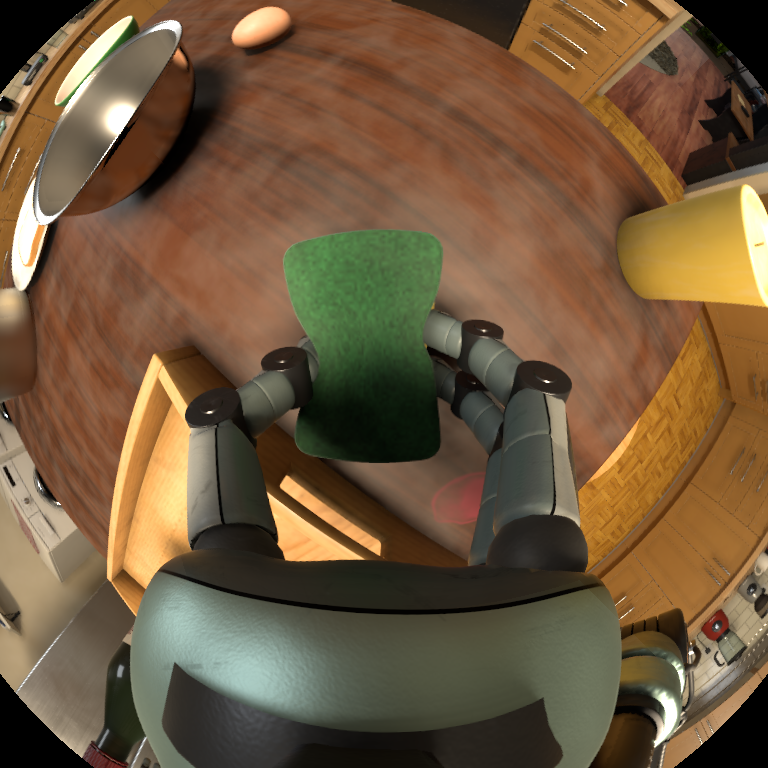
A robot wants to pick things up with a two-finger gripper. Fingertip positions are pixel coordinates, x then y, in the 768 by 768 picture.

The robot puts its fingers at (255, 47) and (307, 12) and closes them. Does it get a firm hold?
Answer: No

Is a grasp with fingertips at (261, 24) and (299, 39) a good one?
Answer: Yes

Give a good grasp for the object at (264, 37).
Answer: [[239, 58], [296, 20]]

